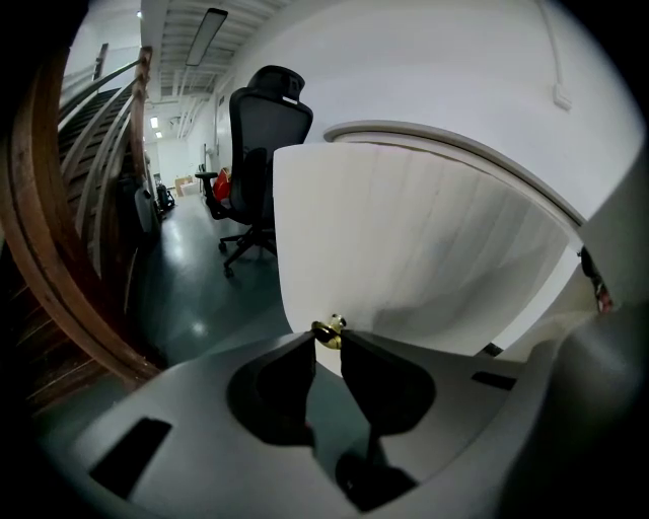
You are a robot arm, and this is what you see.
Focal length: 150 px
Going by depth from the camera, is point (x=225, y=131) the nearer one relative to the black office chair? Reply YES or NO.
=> NO
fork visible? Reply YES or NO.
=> NO
